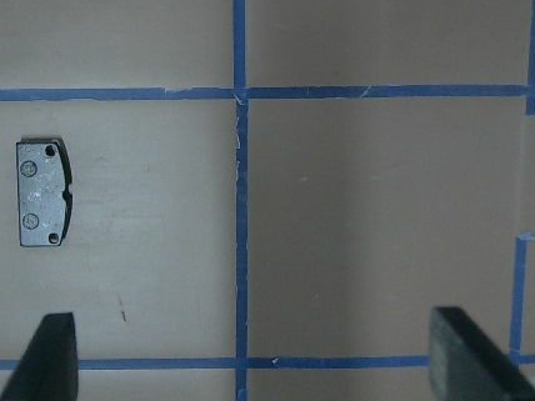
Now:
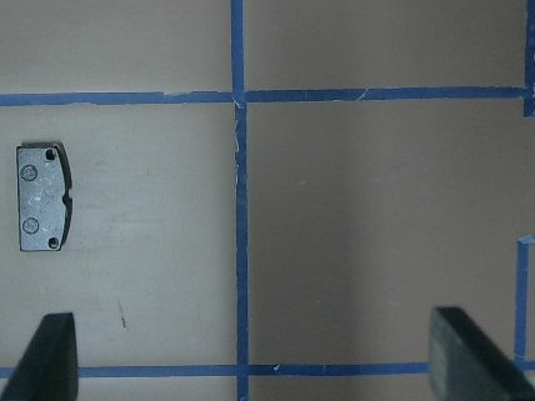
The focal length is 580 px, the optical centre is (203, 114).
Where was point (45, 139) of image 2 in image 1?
[45, 135]
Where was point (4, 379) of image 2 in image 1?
[4, 376]
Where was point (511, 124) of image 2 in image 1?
[513, 122]
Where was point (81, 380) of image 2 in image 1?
[82, 374]
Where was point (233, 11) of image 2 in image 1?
[235, 7]
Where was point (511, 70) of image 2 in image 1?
[515, 68]
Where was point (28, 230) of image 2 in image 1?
[28, 225]
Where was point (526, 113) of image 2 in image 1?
[529, 111]
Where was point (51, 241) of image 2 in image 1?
[51, 236]
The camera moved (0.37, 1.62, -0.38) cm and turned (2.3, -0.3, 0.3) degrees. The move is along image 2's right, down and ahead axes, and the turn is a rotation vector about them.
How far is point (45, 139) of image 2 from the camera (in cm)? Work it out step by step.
Match in image 1: (45, 135)
Lens distortion: small
Without the rotation = (45, 135) rotated by (-2.3, 0.3, -0.3) degrees = (48, 159)
Disparity in y = 159 - 139 = 20 px
Pixels from centre = 159 - 114 = 45 px
Depth = (focal length * move down - pixels from centre * move ahead) / disparity = (580 * 1.62 - 45 * (-0.38)) / 20 = (939.6 - (-17.1)) / 20 = 956.7 / 20 = 47.8 cm
